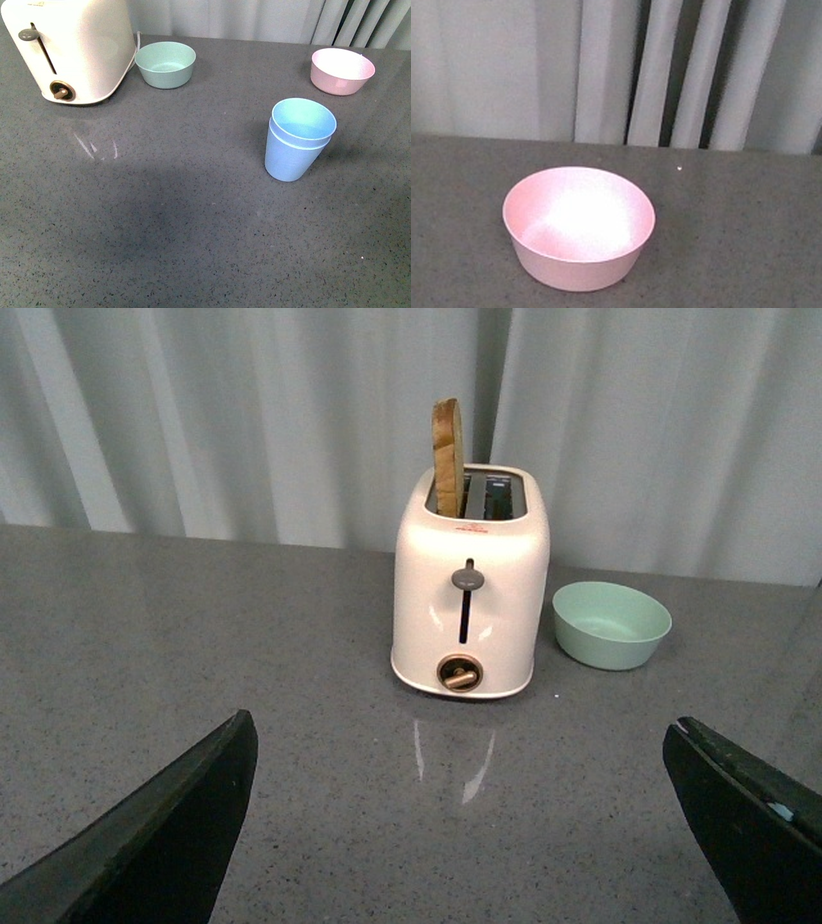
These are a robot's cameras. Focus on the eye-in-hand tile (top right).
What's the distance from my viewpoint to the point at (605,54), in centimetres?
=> 55 centimetres
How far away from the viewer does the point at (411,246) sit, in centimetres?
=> 45 centimetres
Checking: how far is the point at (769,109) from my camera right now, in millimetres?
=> 622 millimetres
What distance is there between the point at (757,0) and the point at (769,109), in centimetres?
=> 13 centimetres
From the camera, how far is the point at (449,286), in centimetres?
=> 41 centimetres
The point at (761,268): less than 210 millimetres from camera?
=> no
